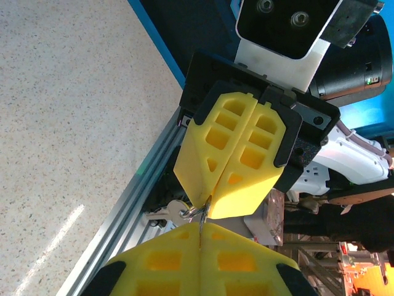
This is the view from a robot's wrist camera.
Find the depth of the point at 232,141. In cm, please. 11.2 centimetres, roughly.
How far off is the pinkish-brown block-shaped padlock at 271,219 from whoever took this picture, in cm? About 79.4 centimetres from the camera.
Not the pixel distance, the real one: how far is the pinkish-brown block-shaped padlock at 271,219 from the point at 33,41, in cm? The distance is about 77.1 centimetres.
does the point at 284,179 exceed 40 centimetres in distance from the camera No
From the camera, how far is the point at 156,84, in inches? About 23.5 inches.
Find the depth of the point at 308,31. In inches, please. About 4.6 inches from the camera.
